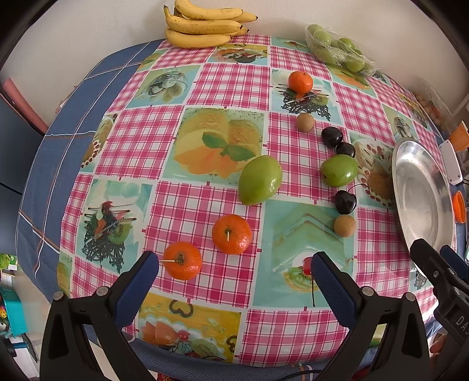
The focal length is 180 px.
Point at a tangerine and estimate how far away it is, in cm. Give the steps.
Position in the image: (232, 234)
Endpoints: (212, 234), (251, 234)
Size in pixels = 251 - 212 = 39 px
True size: about 3.6 cm
Distance from the camera = focal length * true size / size in pixels = 180 * 3.6 / 39 = 16.6 cm
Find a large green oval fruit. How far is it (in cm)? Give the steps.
Position in the image: (261, 176)
Endpoints: (238, 191), (280, 167)
Size in pixels = sqrt((280 - 238)^2 + (191 - 167)^2) = 48 px
True size: about 4.8 cm
Distance from the camera = focal length * true size / size in pixels = 180 * 4.8 / 48 = 18.0 cm
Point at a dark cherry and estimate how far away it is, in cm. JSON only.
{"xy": [344, 148], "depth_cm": 19.3}
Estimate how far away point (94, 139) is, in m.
0.231
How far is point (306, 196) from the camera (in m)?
0.193
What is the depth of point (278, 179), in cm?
16.9
